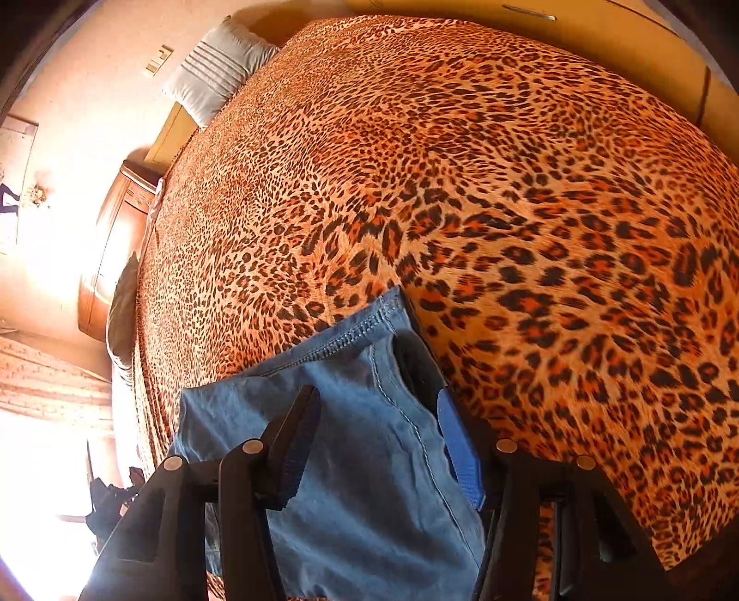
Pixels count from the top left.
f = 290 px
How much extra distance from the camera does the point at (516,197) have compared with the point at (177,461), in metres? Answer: 0.104 metres.
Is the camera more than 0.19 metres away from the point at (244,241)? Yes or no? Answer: Yes.
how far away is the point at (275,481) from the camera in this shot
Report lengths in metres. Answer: 0.067 metres.
